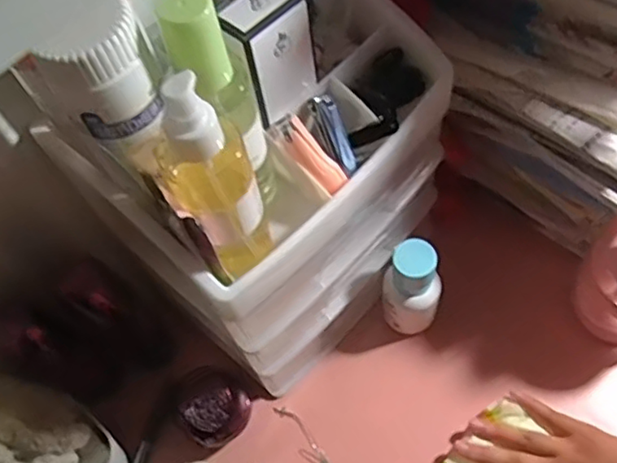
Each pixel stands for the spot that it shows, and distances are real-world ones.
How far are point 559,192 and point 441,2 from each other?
0.190 meters

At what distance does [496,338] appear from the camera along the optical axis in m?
0.564

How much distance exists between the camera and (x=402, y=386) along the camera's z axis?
0.559 metres

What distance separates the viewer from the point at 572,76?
460mm

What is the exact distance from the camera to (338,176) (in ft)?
1.348

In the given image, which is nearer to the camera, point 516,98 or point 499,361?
point 516,98

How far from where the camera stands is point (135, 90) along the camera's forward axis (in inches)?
12.60

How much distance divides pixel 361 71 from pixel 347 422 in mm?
306

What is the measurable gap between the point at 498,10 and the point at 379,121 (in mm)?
149

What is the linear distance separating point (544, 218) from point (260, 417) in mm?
326

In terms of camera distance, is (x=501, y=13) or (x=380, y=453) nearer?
(x=501, y=13)

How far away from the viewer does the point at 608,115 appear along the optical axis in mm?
436

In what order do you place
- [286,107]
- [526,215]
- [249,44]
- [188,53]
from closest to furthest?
[188,53]
[249,44]
[286,107]
[526,215]

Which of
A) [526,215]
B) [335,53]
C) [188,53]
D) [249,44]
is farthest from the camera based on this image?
[526,215]

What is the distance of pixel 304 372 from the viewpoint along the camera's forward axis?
57.1 centimetres

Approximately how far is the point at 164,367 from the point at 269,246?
0.805ft

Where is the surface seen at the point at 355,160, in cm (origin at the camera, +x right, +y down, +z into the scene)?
(3.2, -4.7, 42.1)

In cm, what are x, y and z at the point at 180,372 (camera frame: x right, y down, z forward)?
(-12.3, 13.6, 59.5)

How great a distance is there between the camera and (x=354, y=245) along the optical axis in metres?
0.487

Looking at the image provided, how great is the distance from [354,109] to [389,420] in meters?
0.284

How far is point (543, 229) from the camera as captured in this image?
0.599 metres

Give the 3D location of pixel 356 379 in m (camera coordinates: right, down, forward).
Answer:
(0.044, 0.138, 0.567)
